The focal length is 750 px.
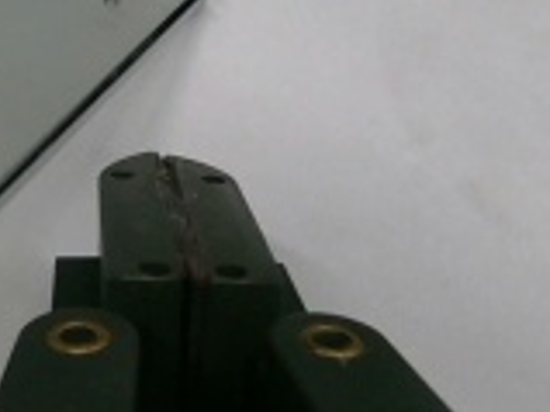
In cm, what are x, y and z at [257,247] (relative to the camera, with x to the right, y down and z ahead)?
(-0.2, 0.5, 8.5)

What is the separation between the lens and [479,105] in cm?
15.9

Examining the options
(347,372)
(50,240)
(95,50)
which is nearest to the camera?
(347,372)

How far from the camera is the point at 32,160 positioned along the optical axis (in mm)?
129

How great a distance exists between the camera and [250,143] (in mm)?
142

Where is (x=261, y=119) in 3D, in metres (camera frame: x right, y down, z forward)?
(-0.003, -0.016, 0.145)

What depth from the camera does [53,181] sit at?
0.421 feet

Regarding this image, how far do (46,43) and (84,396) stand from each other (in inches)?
3.87

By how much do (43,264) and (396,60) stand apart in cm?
8.3

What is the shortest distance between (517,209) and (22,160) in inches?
3.52

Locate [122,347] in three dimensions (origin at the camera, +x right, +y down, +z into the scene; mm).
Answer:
(-14, 13, 69)

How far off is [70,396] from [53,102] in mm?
86

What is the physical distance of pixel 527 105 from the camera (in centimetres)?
16.2

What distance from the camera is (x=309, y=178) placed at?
5.57 inches

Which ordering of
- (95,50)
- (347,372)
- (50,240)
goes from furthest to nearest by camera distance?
1. (95,50)
2. (50,240)
3. (347,372)

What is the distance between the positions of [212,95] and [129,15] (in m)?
0.025

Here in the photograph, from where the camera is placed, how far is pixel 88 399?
0.061 meters

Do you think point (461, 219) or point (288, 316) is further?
point (461, 219)

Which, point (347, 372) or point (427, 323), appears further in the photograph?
point (427, 323)

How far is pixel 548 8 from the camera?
0.582ft

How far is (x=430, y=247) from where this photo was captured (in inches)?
5.52

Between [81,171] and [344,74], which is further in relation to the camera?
[344,74]

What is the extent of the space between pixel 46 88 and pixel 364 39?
0.217 feet
